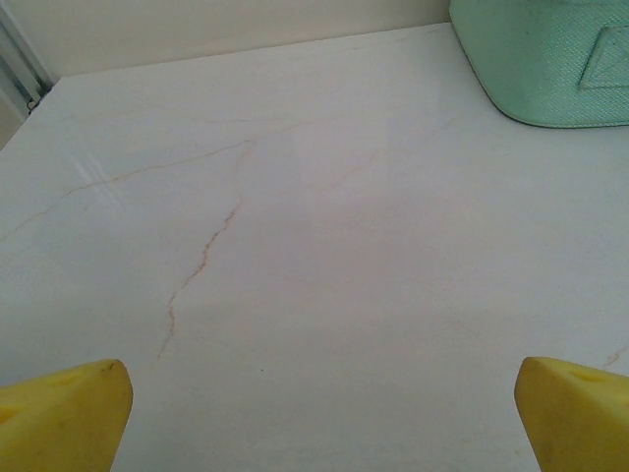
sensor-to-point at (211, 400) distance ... 15.8 centimetres
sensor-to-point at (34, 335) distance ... 19.0 centimetres
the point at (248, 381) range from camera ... 16.1 centimetres
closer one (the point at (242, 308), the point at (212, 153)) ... the point at (242, 308)
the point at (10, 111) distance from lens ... 38.9 centimetres
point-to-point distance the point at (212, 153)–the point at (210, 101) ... 7.7 centimetres
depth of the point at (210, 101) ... 32.3 centimetres
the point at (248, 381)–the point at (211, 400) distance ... 1.6 centimetres
